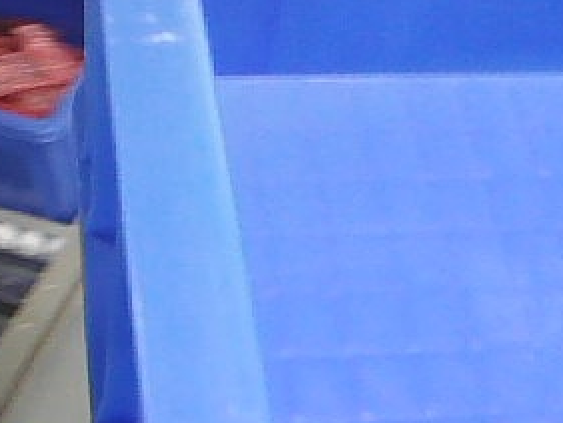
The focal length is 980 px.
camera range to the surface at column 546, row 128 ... 15 in.
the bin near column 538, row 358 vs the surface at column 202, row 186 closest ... The surface at column 202, row 186.
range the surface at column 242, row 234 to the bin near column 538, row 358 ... 4 in.
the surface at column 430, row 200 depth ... 14 in.
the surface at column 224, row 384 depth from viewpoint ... 5 in.
